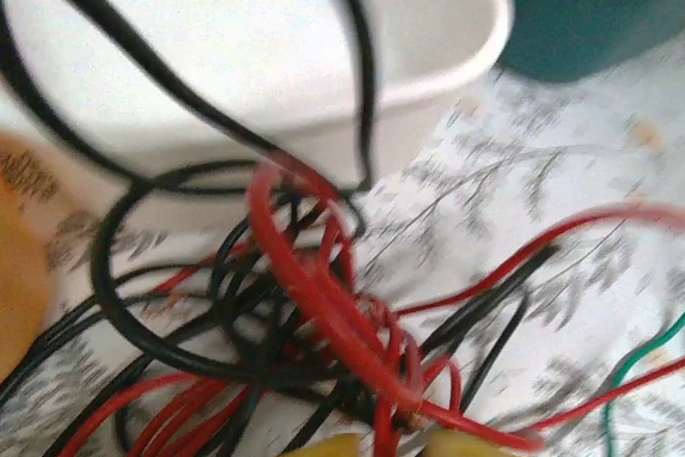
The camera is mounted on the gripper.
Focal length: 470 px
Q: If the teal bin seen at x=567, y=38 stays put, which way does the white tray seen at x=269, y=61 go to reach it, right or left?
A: right
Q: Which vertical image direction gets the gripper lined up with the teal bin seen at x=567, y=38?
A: up
